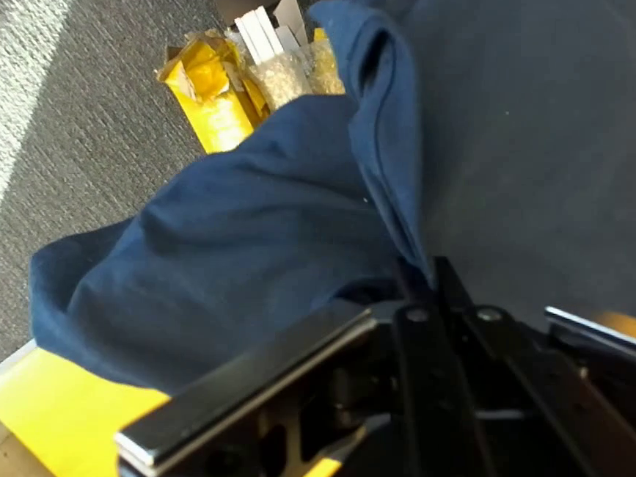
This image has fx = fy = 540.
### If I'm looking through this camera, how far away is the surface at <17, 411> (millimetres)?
about 317 mm

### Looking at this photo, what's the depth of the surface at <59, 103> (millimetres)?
about 1024 mm

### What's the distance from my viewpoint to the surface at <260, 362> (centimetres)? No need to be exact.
about 11 cm

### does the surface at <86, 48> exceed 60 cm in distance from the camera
yes

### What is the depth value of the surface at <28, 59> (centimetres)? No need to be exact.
about 101 cm

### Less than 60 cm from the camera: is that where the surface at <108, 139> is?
no

